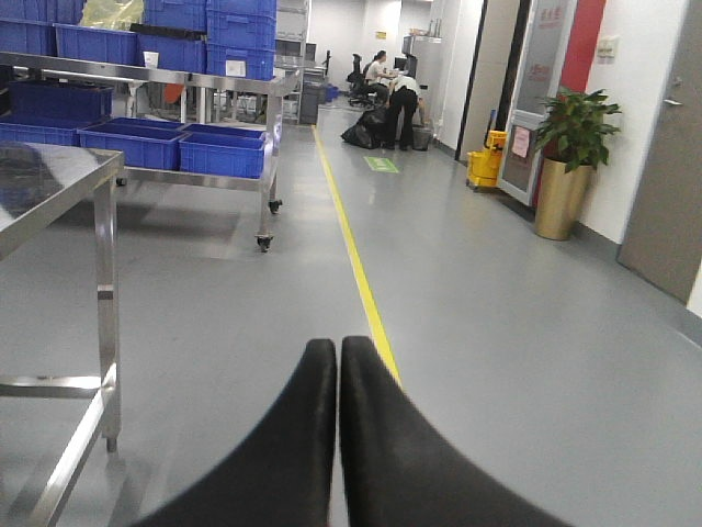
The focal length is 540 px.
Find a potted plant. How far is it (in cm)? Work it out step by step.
Pixel: (572, 134)
Edges: (548, 237), (588, 94)
Size in the image = sqrt((588 - 548)^2 + (237 - 94)^2) = 148 px
Real size ≈ 95.5 cm
Depth = focal length * real size / size in the image = 540 * 95.5 / 148 = 348.4 cm
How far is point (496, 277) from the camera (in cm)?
296.7
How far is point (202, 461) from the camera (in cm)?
141.3
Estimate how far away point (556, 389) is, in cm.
195.6
